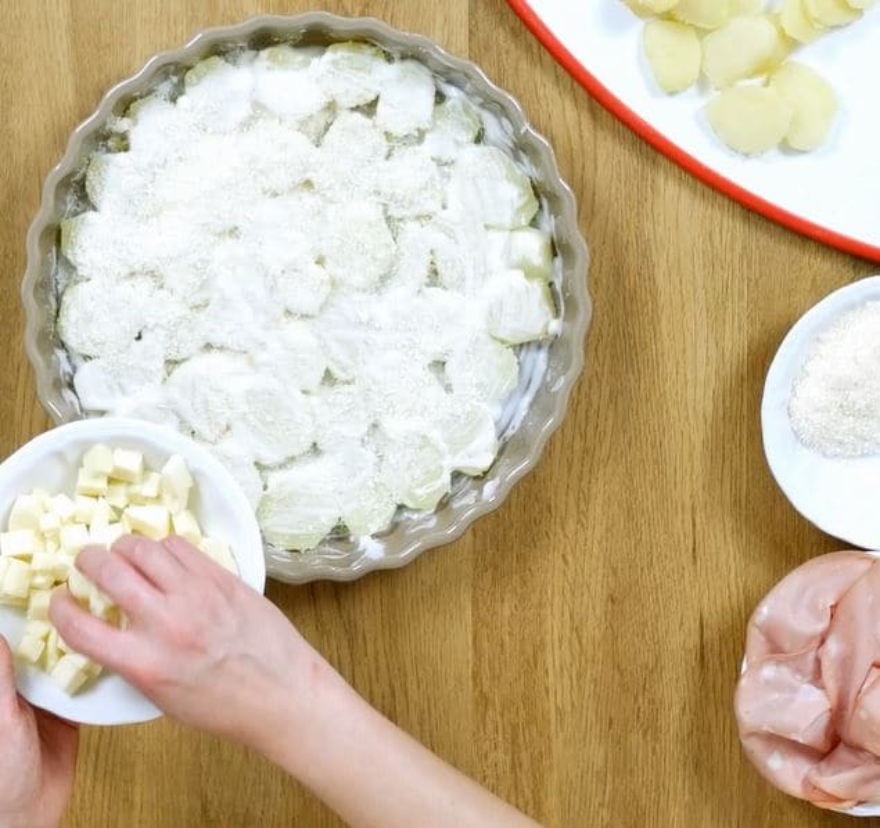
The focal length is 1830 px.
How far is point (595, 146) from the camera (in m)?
0.958
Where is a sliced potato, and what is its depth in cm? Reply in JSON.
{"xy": [805, 104], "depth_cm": 95.0}
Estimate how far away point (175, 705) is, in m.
0.811
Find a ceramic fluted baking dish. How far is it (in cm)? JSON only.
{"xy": [534, 357], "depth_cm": 93.8}
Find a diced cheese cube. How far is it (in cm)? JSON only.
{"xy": [176, 483], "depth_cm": 83.5}
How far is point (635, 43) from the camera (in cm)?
96.0
